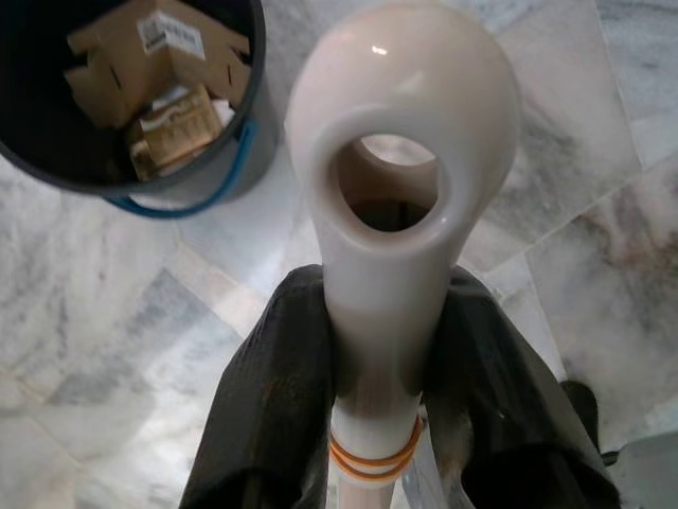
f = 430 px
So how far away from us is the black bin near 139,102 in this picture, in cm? Around 60.9 cm.
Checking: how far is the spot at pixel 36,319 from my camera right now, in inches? It's roughly 26.4 in from the lens.
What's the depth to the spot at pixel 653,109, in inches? It's 26.4 in away.
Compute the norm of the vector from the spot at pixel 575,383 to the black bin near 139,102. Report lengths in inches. It comes to 30.0 in.
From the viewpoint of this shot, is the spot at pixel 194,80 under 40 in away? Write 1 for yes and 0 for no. 1
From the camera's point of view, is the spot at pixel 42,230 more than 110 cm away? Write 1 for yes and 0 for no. 0
